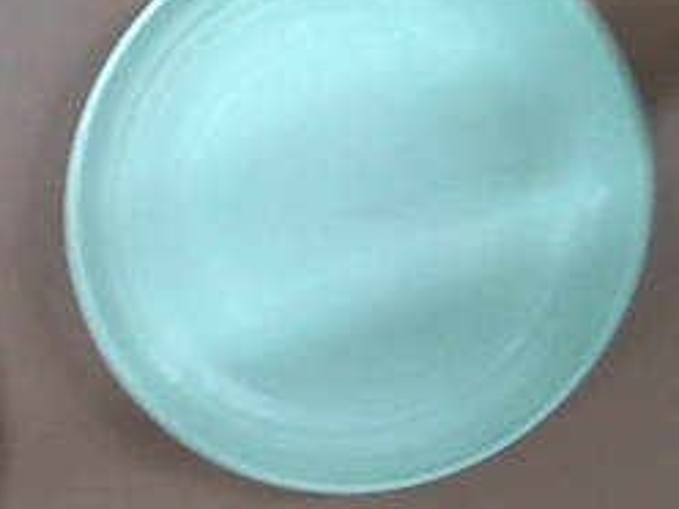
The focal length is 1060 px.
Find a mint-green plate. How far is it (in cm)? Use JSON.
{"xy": [362, 168], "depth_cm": 37.7}
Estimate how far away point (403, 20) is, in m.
0.366
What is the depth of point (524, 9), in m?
0.358
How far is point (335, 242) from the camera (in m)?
0.382
